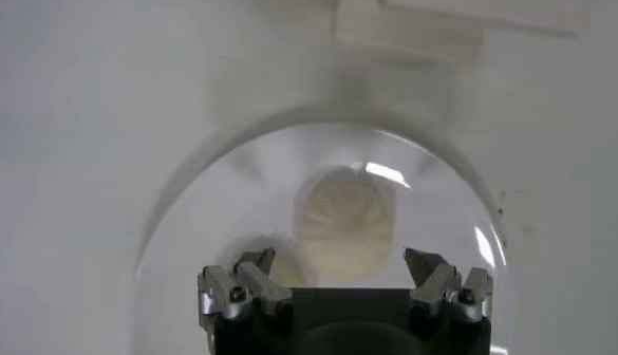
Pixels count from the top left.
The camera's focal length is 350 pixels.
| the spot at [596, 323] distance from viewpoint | 31 cm |
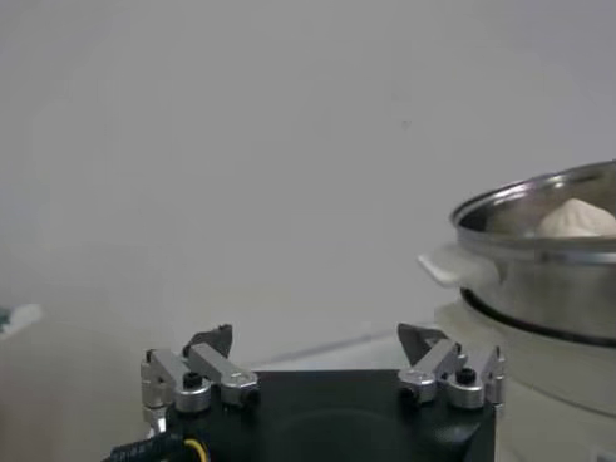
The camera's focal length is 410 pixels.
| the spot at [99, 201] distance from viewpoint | 62 cm |
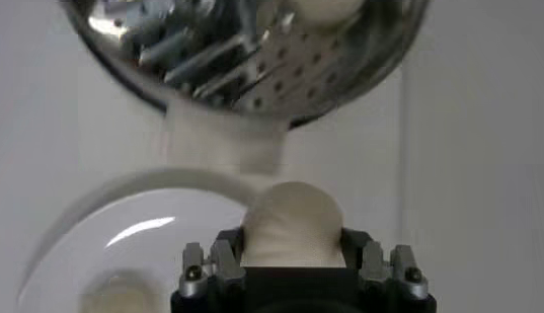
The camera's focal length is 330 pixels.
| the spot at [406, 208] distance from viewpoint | 54 cm |
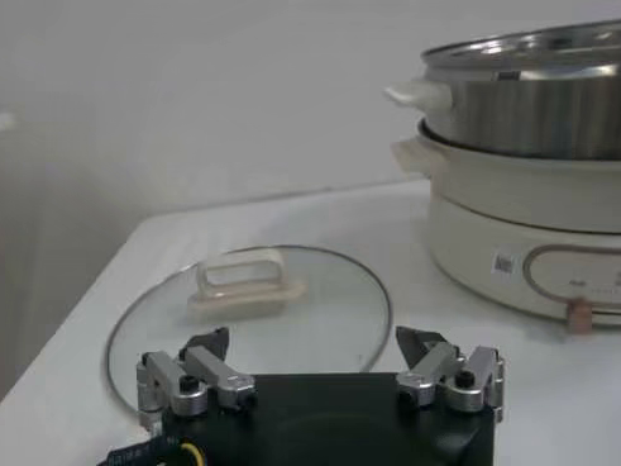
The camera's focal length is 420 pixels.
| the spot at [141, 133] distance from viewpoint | 67 cm |
